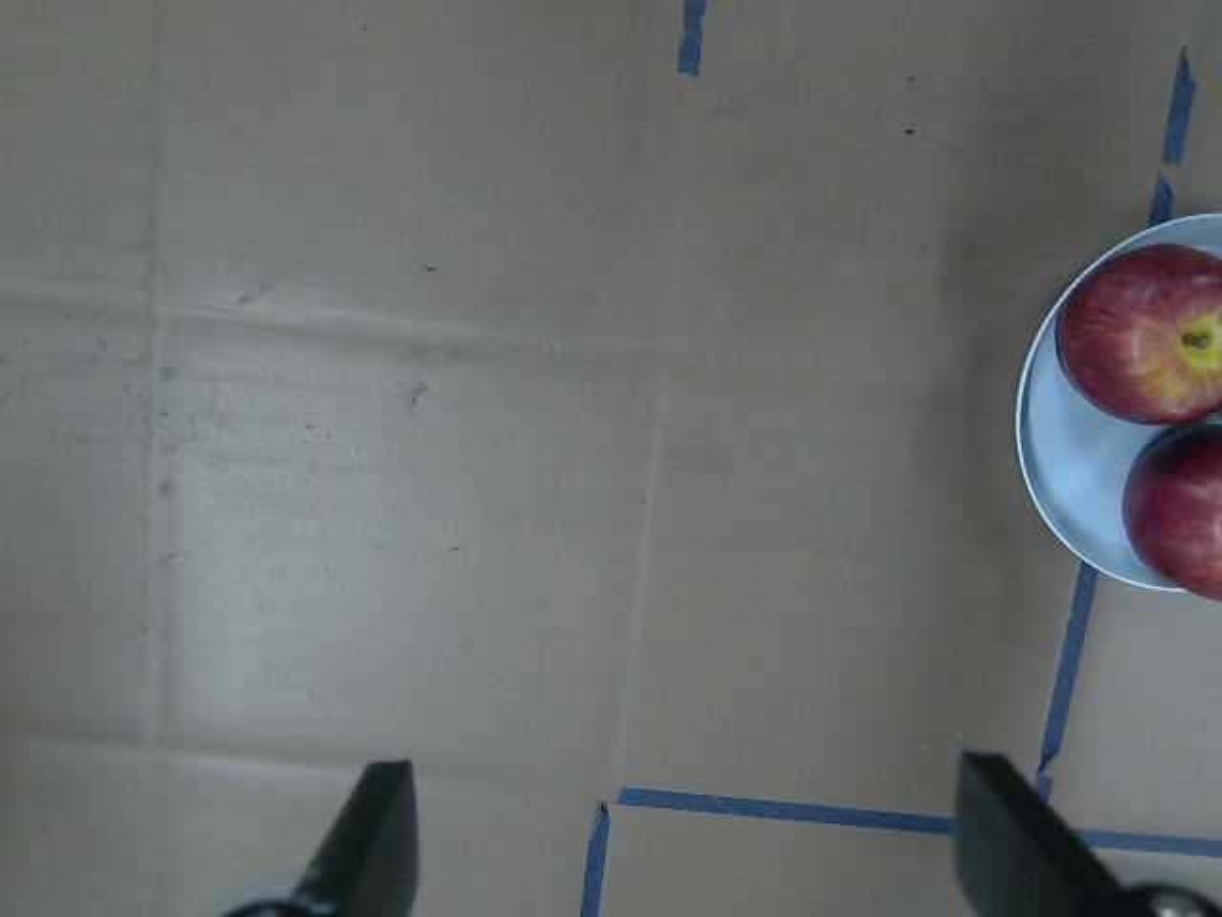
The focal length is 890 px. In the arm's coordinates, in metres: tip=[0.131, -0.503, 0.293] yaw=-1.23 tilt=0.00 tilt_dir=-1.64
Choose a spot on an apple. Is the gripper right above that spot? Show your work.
Apple: at (1138, 325)
Going straight down, the gripper lands at: (637, 506)
Error right in the image ≈ 0.210 m
Error up in the image ≈ 0.085 m
Image right, in the arm's axes = (cos(yaw), sin(yaw)) = (cos(-1.23), sin(-1.23)) = (0.334, -0.942)
Image up, in the arm's axes = (-sin(yaw), cos(yaw)) = (0.942, 0.334)
Move = error right × image right + error up × image up = 0.210 × (0.334, -0.942) + 0.085 × (0.942, 0.334) = (0.150, -0.169) m
Target = tip + move = (0.131, -0.503) + (0.150, -0.169) = (0.281, -0.672) m
Length of the move = √(0.150² + (-0.169)²) = 0.226 m
Lined up (within 0.02 m)? 0.226 ≥ 0.02, so no
